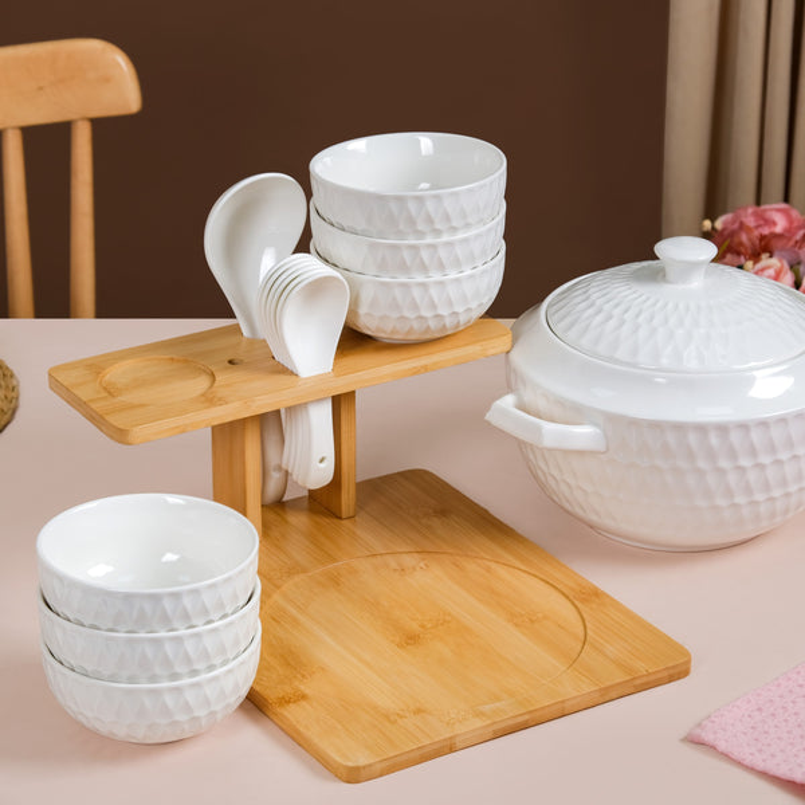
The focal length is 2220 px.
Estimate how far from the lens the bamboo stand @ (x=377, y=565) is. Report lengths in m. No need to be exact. ~1.38 m
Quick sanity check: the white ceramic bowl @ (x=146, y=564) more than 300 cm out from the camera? no
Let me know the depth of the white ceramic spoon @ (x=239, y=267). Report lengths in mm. ~1385 mm
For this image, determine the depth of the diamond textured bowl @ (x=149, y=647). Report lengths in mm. ~1151 mm
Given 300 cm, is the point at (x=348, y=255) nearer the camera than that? yes
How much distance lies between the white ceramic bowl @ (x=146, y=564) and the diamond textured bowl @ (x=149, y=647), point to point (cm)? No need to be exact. ~11 cm
